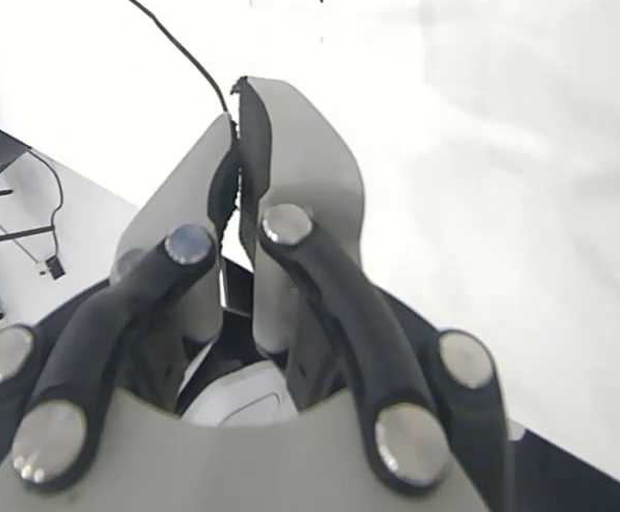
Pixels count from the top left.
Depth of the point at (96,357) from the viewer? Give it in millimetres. 71
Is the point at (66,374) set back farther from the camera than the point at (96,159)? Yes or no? no
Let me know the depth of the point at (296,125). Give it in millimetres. 104
